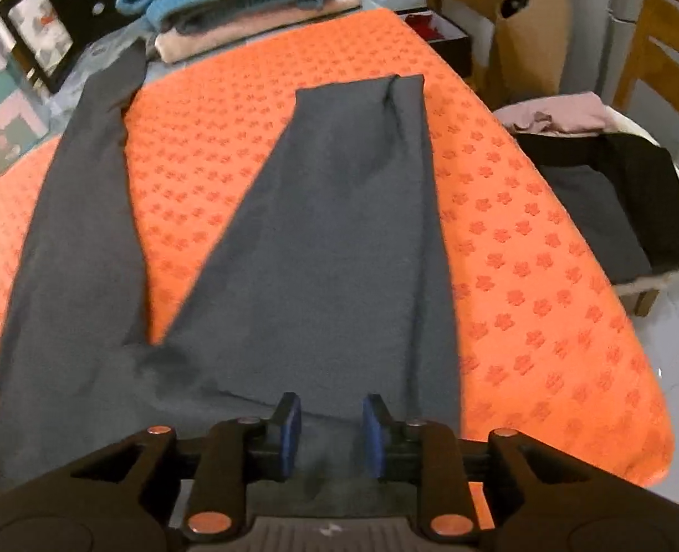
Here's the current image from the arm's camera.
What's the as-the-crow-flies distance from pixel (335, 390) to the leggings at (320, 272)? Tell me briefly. Best guess: 8.0 centimeters.
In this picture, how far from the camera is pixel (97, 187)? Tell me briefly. Its depth is about 37.5 centimeters.
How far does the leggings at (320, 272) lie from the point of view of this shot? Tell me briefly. Roughly 26.4 centimeters from the viewpoint.
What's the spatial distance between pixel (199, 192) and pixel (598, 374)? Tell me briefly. They're about 34.1 centimeters apart.
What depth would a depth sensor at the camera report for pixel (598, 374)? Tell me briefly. I'd say 20.2 centimeters.
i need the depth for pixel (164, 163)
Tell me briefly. Estimated at 38.4 centimeters.
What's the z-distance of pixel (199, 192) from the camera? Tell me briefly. I'd say 35.1 centimeters.
